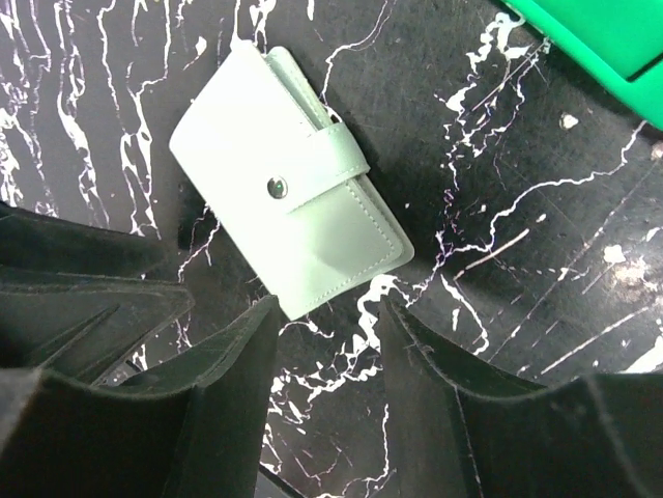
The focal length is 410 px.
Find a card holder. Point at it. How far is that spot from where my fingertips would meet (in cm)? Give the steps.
Where the fingertips would meet: pixel (327, 307), depth ≈ 14.9 cm
Card holder: pixel (280, 171), depth ≈ 16.7 cm
Ahead = object depth - fingertip depth = 16.7 - 14.9 = 1.8 cm
Right of the fingertips ≈ -2.0 cm
Down from the fingertips ≈ -5.3 cm
Total distance = sqrt(ahead^2 + right^2 + down^2) = sqrt(1.8^2 + (-2.0)^2 + (-5.3)^2) = 5.9 cm
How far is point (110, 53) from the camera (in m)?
0.211
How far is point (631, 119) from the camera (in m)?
0.123
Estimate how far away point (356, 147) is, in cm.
16.1
